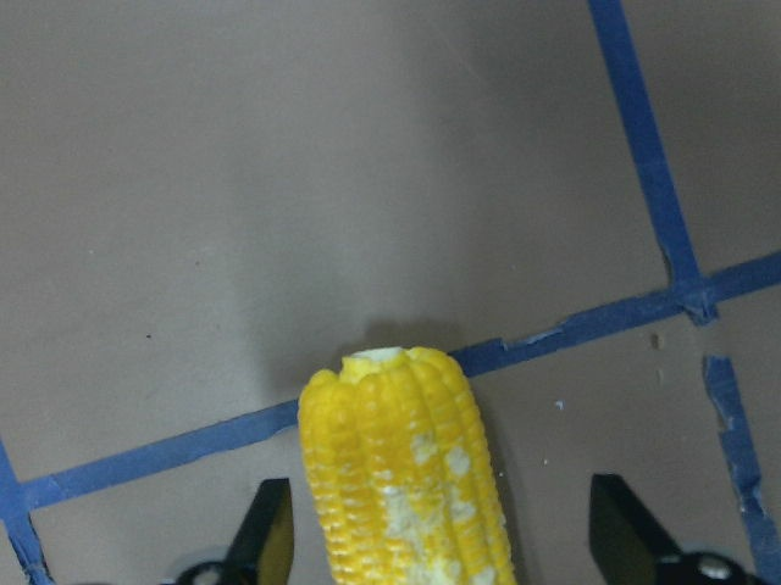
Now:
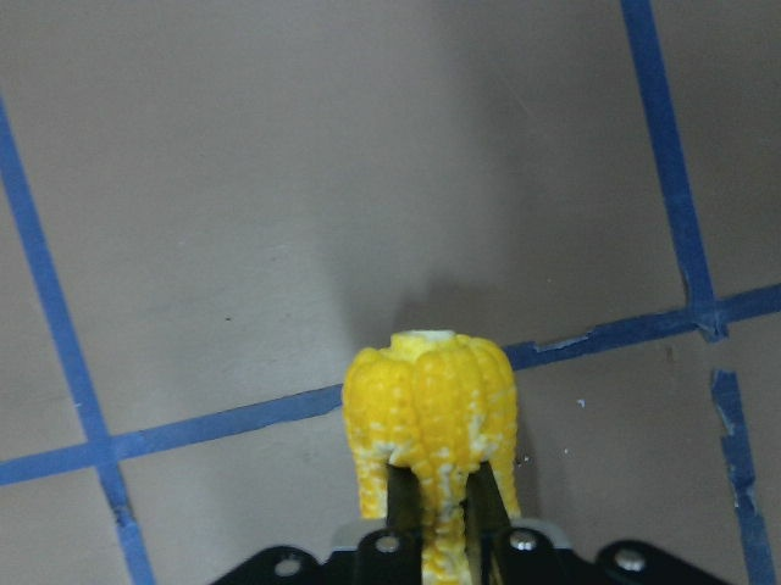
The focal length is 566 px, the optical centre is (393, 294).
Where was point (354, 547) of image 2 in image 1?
on the gripper
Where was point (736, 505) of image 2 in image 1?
[742, 509]
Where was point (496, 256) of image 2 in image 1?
[451, 244]
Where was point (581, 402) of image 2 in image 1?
[559, 404]
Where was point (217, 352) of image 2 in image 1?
[138, 376]
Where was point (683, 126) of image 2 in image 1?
[651, 84]
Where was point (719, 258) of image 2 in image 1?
[702, 231]
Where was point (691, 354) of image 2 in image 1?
[679, 340]
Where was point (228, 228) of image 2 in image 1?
[142, 230]
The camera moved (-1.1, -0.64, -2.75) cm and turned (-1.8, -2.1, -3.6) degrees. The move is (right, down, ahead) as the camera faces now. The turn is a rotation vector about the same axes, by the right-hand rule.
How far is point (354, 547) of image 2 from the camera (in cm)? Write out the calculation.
Same point in image 1: it moves with the camera, so can't triangulate
Depth ≈ 11.3 cm
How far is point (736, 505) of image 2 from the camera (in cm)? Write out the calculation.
Same point in image 1: (742, 509)
Lens distortion: small
With the camera's turn undone = (742, 509) rotated by (1.8, 2.1, 3.6) degrees = (753, 516)
Shift in x = 753 - 736 = 17 px
Pixels from centre = 753 - 393 = 360 px
Depth = (focal length × move right - pixels from centre × move ahead) / shift = (566 × (-1.1) - 360 × (-2.75)) / 17 = (-622.6 - (-990)) / 17 = 367.4 / 17 = 21.6 cm
